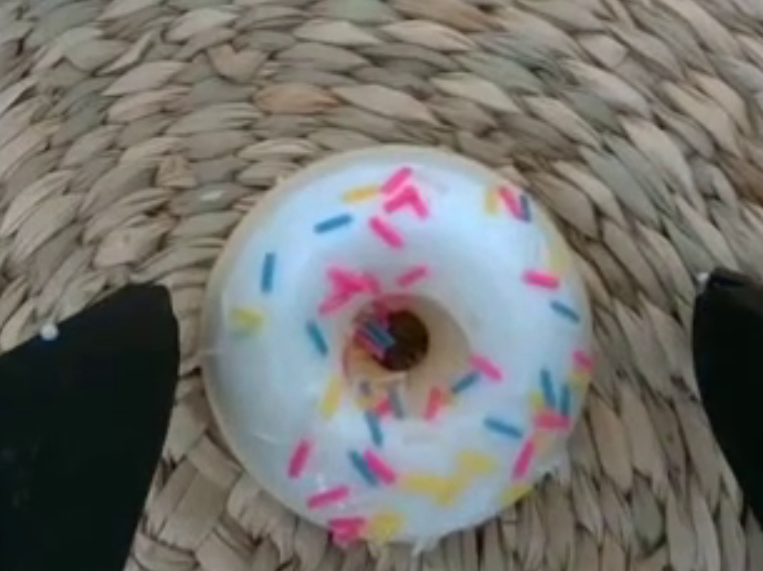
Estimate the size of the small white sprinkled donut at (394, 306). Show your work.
True size ≈ 4.6 cm
Edge pixels: (293, 179), (501, 507)
Size in the image = √((501 - 293)² + (507 - 179)²) = 388 px
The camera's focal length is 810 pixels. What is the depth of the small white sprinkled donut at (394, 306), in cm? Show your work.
Distance = focal length · true size / size in the image = 810 · 4.6 / 388 = 9.6 cm
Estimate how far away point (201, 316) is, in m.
0.114
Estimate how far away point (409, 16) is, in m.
0.120
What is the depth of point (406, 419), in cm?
9.5
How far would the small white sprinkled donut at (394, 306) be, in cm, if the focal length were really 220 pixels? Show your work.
Distance = focal length · true size / size in the image = 220 · 4.6 / 388 = 2.6 cm
